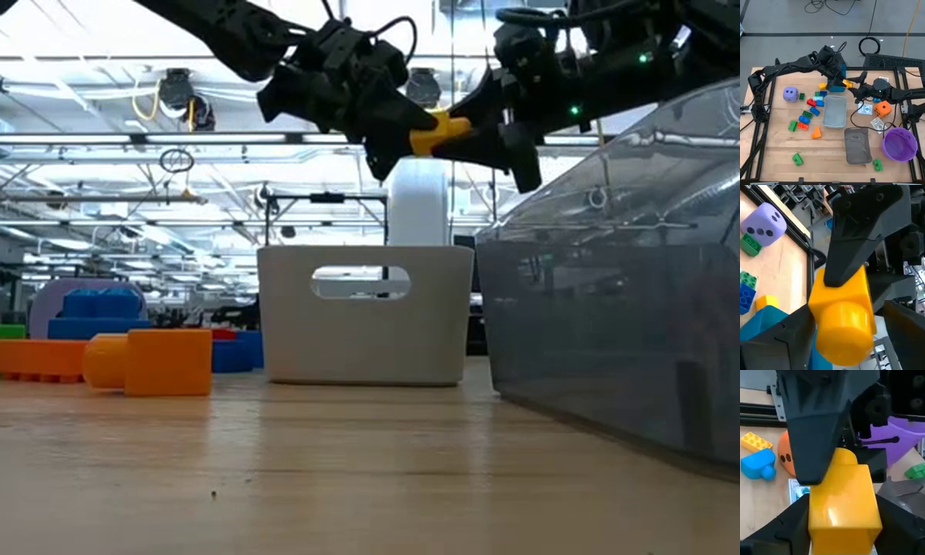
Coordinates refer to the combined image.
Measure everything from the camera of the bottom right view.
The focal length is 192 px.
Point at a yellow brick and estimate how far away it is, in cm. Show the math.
Pixel: (843, 505)
Edge pixels: (809, 502), (876, 500)
Span in pixels = √((876 - 809)² + (502 - 500)²) = 67 px
True span ≈ 3.1 cm
Depth = focal length × true span / span in pixels = 192 × 3.1 / 67 = 8.9 cm
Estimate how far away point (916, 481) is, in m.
0.471
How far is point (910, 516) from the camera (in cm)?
7.4
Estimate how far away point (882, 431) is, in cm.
41.6
